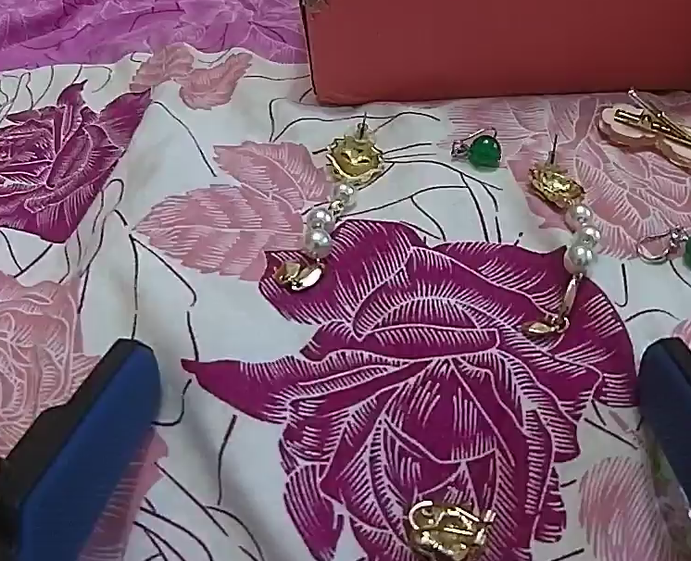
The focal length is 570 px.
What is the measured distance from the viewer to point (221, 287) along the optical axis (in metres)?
0.137

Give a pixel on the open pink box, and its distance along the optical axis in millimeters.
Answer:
(496,44), 174 millimeters

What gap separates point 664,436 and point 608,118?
0.396 feet

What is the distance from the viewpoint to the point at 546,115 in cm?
18.0

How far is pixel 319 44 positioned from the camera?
18.2cm

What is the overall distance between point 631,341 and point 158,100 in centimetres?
18.0

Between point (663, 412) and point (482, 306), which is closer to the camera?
point (663, 412)

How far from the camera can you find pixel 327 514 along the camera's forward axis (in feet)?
0.325

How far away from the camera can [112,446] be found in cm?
9.2

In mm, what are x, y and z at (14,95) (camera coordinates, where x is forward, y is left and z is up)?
(229, 161, 81)

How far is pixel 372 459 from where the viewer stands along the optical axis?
10.7 cm

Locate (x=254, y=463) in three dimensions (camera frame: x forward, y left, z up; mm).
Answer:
(106, 18, -36)

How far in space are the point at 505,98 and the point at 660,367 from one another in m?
0.125

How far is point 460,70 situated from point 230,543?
16.1 cm

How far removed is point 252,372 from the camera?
0.120m

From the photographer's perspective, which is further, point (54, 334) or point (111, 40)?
point (111, 40)

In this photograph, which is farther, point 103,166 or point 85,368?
point 103,166

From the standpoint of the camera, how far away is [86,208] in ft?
0.544
